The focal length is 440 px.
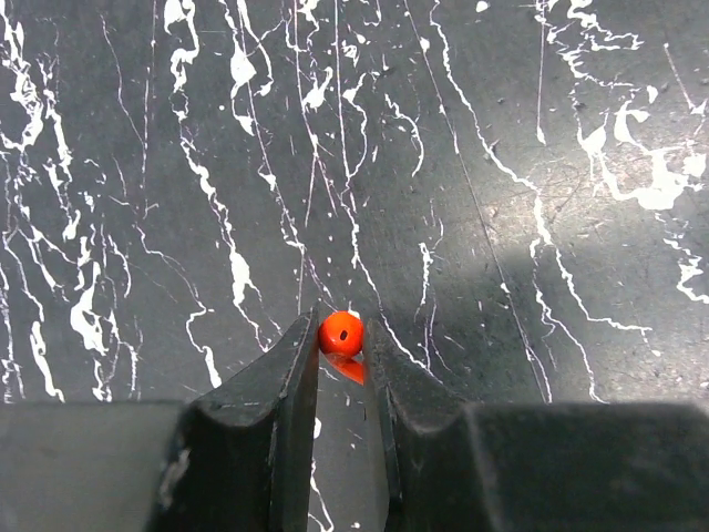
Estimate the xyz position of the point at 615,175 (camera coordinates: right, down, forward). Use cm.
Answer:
(10.3, -3.6, 16.4)

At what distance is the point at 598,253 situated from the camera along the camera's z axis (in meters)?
0.17

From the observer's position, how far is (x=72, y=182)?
28.1cm

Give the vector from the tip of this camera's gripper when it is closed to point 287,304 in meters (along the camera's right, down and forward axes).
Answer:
(-0.028, -0.001, 0.072)

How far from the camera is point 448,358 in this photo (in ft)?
0.63

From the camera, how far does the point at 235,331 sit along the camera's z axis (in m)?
0.23

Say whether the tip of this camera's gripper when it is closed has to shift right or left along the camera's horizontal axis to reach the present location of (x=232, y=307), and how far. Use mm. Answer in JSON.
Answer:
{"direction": "left", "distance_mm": 60}

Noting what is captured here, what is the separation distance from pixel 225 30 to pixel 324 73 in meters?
0.07

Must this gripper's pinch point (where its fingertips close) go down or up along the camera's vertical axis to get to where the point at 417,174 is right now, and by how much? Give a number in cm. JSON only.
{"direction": "up", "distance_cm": 6.1}

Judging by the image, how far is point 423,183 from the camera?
0.19 meters

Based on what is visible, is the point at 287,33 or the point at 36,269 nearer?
the point at 287,33

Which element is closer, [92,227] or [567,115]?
[567,115]

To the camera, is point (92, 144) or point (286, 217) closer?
point (286, 217)

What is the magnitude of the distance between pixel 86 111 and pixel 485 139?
0.810 feet

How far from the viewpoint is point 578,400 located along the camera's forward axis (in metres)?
0.17

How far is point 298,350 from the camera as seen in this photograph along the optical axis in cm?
10.5

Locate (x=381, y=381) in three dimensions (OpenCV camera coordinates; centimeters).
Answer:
(0.7, 2.3, 8.9)

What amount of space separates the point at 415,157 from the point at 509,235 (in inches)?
2.08

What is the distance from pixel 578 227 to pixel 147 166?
230 mm

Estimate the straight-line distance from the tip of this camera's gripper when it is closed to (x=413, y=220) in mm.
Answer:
69

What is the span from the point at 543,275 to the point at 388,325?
0.07m

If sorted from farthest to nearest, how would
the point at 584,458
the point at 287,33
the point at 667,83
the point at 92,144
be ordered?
the point at 92,144, the point at 287,33, the point at 667,83, the point at 584,458

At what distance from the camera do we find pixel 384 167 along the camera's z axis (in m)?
0.20

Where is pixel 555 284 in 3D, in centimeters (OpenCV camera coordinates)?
(8.4, 0.6, 17.4)

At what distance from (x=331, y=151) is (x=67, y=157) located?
0.19 m

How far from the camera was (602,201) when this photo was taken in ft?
0.55

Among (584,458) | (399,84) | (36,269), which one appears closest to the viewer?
(584,458)
